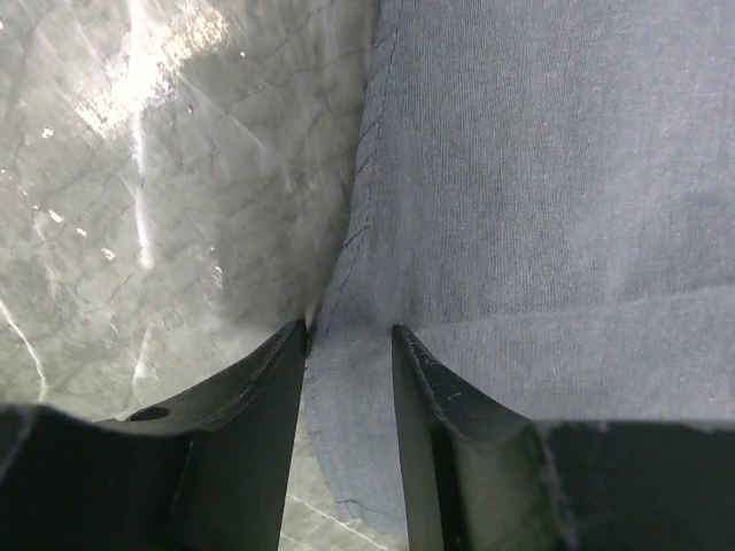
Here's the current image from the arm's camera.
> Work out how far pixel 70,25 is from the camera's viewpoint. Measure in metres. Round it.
Around 0.10 metres
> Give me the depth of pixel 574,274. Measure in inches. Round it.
Around 6 inches
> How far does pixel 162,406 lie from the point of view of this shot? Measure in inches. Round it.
Around 3 inches
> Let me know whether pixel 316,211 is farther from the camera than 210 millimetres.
No
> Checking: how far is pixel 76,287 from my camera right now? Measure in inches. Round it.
Around 5 inches
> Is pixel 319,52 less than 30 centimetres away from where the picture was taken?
Yes
